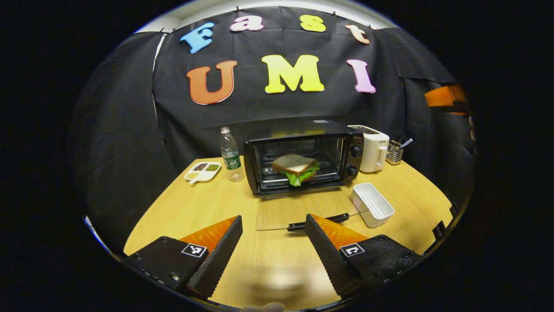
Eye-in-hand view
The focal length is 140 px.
Between the wooden table at x=181, y=207 and the door handle at x=339, y=218, the nearer to the camera turns out to be the door handle.
Checking the spot at pixel x=195, y=85 against the spot at pixel x=170, y=206, the one with less depth is the spot at pixel x=170, y=206.
In this image, the depth of the spot at pixel x=362, y=230 is roughly twenty-four centimetres.
Of the spot at pixel x=256, y=56 and the spot at pixel x=214, y=253, the one sitting further away is the spot at pixel x=256, y=56.
In this image, the depth of the spot at pixel x=278, y=231 is roughly twenty-nine centimetres.
The camera sees the spot at pixel x=277, y=234 at a depth of twenty-eight centimetres.
The wooden table at x=181, y=207 lies at a distance from the door handle at x=339, y=218 of about forty-six centimetres.
